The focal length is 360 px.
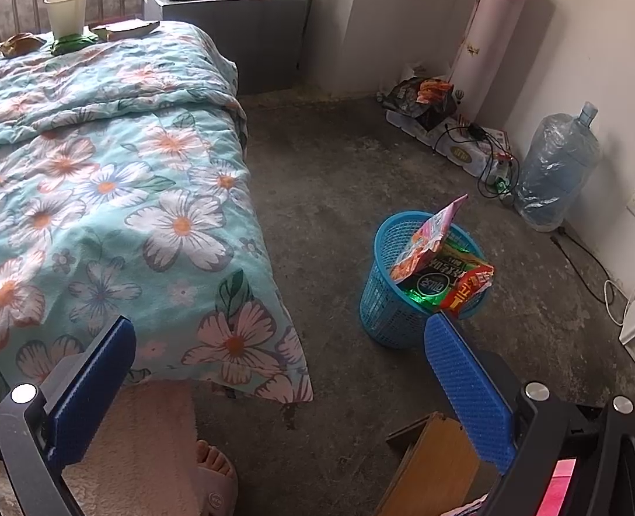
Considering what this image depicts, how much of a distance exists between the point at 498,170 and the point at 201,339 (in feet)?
4.408

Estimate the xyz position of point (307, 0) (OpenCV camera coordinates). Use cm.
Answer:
(-1.3, -97.0, 111.4)

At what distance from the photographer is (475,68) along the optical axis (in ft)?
3.905

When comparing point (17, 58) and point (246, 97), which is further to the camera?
point (246, 97)

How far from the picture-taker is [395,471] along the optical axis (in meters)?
0.617

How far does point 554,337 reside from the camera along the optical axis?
2.939 ft

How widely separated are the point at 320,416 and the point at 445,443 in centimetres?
26.2

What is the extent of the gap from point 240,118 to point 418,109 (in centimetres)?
99.5

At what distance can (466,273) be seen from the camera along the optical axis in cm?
60.1

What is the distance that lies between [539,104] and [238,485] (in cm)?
162.8

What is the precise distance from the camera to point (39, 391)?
0.062 metres

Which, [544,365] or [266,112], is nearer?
[544,365]

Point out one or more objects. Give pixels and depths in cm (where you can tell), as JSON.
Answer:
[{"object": "wooden drawer", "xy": [422, 487], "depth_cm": 44.6}, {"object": "water jug", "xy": [556, 166]}, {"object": "grey nightstand", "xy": [247, 26], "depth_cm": 107.5}, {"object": "blue basket", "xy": [390, 295], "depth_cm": 64.4}]

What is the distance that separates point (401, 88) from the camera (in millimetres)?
1261

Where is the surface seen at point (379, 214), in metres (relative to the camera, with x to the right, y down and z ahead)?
(0.182, -0.125, 1.045)

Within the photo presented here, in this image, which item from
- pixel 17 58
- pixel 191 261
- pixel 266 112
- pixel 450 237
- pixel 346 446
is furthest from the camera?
pixel 266 112

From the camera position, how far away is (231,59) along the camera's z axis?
45.25 inches

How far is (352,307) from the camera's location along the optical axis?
834 millimetres
